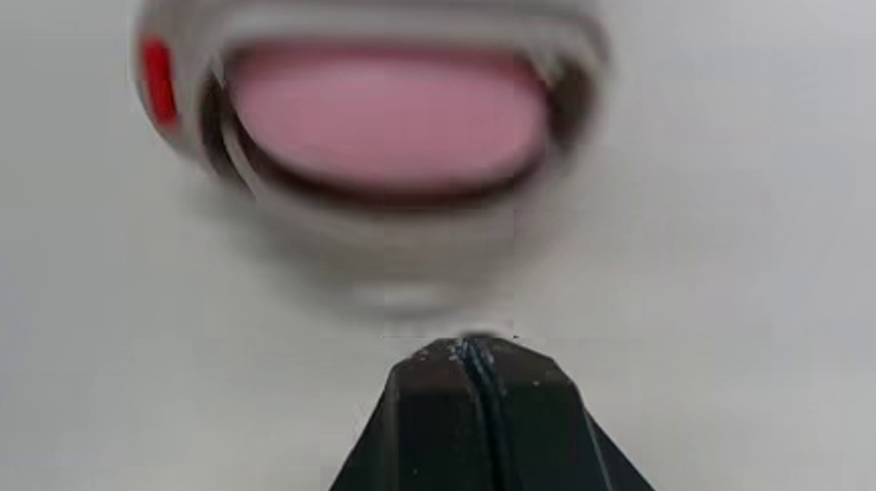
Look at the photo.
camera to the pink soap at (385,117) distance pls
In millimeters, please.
approximately 117 mm
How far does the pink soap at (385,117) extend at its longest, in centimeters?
approximately 5 cm
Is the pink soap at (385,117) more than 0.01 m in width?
yep
